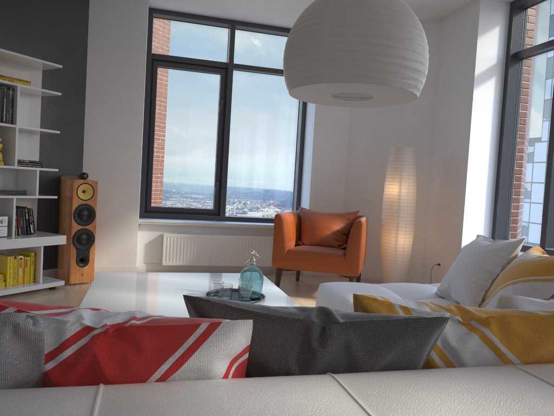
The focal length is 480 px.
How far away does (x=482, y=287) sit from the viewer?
2.70m

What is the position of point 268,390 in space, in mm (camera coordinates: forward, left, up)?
(800, 14, -304)

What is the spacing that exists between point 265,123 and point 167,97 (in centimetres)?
123

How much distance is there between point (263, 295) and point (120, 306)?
0.77m

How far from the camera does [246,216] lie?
6.02 m

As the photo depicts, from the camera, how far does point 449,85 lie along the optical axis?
5.06 metres

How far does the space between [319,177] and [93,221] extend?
8.48 feet

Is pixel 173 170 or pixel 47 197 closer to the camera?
pixel 47 197

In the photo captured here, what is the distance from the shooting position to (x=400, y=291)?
124 inches

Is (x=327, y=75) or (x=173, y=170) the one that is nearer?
(x=327, y=75)

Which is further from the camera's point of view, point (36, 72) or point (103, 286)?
point (36, 72)

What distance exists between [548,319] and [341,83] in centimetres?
108

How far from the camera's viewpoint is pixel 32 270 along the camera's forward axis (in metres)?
4.26

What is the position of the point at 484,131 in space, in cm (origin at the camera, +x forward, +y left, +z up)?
(473, -205, 76)

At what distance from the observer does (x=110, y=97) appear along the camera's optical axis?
5.09 meters

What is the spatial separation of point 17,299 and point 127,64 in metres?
2.62

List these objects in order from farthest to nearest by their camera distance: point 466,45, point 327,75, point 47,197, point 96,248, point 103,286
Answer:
point 96,248, point 466,45, point 47,197, point 103,286, point 327,75

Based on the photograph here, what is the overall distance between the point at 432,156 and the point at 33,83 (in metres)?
4.12

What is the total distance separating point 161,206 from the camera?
5.74 meters

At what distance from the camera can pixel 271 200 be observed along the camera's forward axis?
20.0ft

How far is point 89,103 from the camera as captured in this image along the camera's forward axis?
5.04 m

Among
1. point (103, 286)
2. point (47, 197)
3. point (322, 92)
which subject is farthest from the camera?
point (47, 197)

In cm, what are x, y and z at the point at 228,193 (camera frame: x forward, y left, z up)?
(594, 61, 18)
